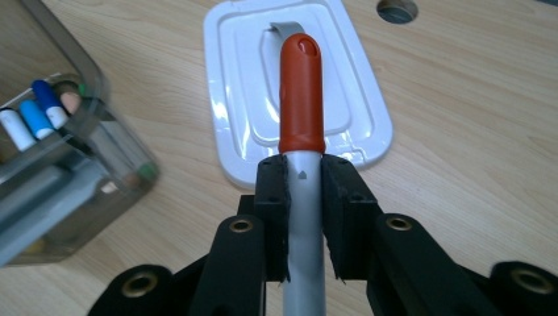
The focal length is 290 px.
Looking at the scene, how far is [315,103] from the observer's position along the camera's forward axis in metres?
0.10

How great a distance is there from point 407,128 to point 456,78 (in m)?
0.09

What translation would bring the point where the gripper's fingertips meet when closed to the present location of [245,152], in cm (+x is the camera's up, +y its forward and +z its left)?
(1.2, 15.6, 4.0)

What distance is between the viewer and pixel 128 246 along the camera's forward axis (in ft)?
0.81

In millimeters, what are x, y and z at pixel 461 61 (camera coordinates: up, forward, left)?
(106, 311, -200)

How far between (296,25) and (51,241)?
27.8 centimetres

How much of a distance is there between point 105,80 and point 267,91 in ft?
0.52

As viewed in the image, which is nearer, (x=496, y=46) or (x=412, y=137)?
(x=412, y=137)

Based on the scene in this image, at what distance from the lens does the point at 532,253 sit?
0.758ft

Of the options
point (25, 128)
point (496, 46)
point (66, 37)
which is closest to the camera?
point (66, 37)

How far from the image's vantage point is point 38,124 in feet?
0.91

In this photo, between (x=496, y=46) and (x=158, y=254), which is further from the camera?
(x=496, y=46)

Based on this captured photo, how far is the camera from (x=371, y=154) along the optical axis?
0.26m

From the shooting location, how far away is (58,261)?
0.24 metres

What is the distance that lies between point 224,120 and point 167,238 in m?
0.12

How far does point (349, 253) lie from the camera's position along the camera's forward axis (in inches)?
2.95

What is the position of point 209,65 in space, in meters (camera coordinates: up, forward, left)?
(0.101, 0.310, 0.074)

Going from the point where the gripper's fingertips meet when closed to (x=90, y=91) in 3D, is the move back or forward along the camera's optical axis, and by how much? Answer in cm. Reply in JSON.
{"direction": "forward", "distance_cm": 4.1}

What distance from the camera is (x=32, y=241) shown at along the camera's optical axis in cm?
14.4

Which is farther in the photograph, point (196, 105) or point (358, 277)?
point (196, 105)

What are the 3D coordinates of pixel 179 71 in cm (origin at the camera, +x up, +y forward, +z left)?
(9.7, 32.1, 11.1)

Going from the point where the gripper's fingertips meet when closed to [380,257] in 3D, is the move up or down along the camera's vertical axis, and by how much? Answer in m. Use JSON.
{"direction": "down", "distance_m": 0.016}

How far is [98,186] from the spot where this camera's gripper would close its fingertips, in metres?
0.12

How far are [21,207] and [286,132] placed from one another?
0.15m

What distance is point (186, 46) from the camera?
33.6 centimetres

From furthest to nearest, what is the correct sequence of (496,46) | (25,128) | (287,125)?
1. (496,46)
2. (25,128)
3. (287,125)

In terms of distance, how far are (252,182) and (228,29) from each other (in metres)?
0.19
